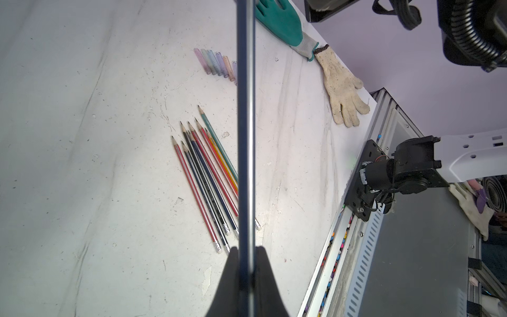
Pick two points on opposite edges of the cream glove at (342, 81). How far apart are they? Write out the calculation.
True size ≈ 20.4 cm
Opposite edges: (333, 50), (355, 126)
Size in the image = √((355 - 333)² + (126 - 50)²) = 79 px
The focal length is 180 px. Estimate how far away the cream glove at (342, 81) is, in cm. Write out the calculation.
Depth = focal length × true size / size in the image = 180 × 20.4 / 79 = 46.5 cm
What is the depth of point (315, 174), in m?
0.388
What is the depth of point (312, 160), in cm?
39.2
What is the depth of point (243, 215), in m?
0.068
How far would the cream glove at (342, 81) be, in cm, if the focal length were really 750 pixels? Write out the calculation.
Depth = focal length × true size / size in the image = 750 × 20.4 / 79 = 193.7 cm
